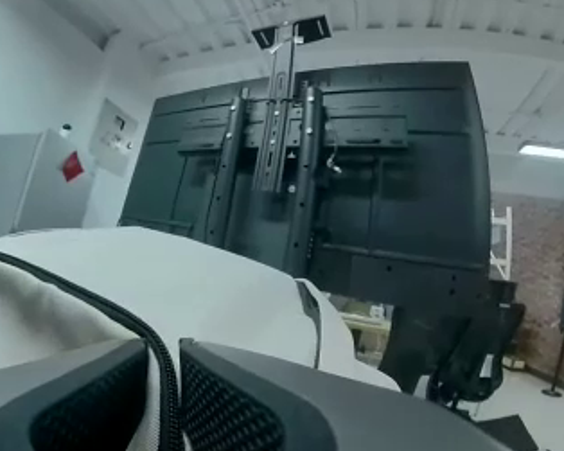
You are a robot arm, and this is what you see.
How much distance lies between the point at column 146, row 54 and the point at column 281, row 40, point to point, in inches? Roughly 97.3 inches.
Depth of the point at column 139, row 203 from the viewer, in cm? Estimated at 98.3 centimeters.
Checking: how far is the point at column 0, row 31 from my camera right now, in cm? Estimated at 96.7 centimeters.
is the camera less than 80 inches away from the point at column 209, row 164 yes
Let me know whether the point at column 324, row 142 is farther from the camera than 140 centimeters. no
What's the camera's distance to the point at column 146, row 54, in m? That's 2.405 meters.
